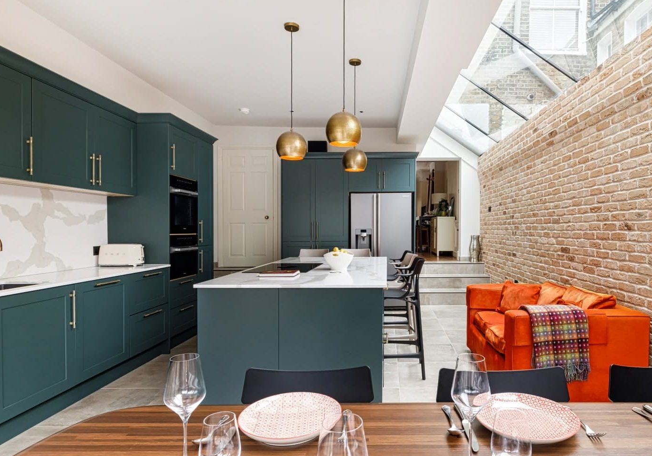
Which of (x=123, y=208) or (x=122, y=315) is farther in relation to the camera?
(x=123, y=208)

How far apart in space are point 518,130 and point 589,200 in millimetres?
2113

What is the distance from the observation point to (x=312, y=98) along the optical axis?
17.3ft

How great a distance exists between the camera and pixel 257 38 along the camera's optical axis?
3560mm

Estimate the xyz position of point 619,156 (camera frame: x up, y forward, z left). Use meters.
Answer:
(0.56, 3.01, -2.29)

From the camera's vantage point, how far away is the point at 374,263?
4.08 m

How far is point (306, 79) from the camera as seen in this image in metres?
4.56

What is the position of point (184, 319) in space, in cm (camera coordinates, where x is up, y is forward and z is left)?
(-108, 447, 167)

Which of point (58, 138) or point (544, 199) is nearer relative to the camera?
point (58, 138)

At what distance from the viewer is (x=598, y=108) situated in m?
3.24

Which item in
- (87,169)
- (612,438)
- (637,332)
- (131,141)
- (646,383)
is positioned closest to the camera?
(612,438)

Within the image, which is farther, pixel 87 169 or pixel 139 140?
pixel 139 140

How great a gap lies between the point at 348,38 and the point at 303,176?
2932 mm

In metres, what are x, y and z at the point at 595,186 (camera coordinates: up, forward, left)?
(0.36, 3.33, -2.34)

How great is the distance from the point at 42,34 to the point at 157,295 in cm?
253

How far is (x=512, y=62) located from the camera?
4436 mm

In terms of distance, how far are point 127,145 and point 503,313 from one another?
4.18 m

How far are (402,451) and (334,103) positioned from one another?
514 cm

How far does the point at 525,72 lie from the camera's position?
4.37 m

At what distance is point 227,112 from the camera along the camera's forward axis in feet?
19.6

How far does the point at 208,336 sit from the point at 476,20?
2.86 metres

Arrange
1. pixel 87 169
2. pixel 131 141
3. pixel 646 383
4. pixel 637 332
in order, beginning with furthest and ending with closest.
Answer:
pixel 131 141
pixel 87 169
pixel 637 332
pixel 646 383

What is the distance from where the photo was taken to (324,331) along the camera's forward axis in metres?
2.54
